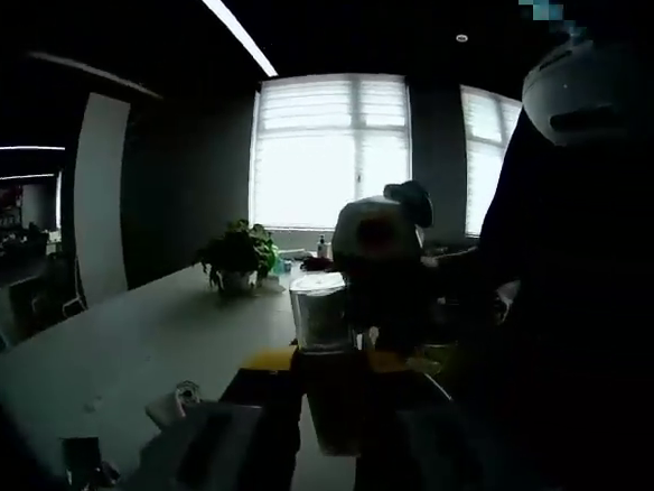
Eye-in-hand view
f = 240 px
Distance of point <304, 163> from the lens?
245 centimeters
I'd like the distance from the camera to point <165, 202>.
262 centimeters
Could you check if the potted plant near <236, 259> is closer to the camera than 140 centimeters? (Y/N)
Y
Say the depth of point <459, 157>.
216 centimeters
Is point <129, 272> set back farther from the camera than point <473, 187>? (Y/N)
Y
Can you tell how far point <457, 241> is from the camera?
234 centimeters
